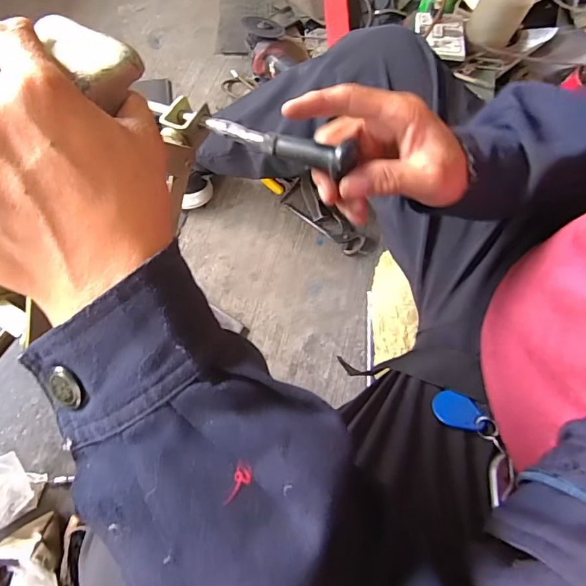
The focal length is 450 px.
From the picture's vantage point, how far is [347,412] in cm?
37.9

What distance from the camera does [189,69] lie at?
94.3cm

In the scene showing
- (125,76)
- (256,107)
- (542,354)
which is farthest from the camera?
(256,107)

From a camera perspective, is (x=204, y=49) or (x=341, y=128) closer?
(x=341, y=128)

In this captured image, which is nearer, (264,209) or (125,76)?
(125,76)

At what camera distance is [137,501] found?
0.17m

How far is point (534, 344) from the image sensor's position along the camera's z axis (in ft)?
1.04

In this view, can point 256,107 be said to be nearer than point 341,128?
No

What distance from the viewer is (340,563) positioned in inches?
8.28

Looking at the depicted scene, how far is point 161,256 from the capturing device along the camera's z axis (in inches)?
7.22

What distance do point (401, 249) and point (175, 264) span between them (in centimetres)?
40.0

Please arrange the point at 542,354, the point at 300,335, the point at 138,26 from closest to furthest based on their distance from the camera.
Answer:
1. the point at 542,354
2. the point at 300,335
3. the point at 138,26

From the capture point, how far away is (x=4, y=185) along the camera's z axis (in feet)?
0.53

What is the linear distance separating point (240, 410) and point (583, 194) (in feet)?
1.13

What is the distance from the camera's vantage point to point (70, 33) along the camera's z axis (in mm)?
211

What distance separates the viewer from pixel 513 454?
0.35 meters

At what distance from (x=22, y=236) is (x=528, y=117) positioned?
0.35 m

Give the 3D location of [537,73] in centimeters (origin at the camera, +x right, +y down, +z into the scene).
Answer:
(43.5, -40.0, 81.3)

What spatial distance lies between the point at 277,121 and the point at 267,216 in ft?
0.84

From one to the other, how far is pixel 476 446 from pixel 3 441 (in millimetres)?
649

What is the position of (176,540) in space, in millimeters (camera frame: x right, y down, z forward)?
(-43, 88, 172)

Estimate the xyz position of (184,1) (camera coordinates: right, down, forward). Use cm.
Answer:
(-27.0, -72.7, 100.7)

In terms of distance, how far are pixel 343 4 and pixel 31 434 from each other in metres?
0.96
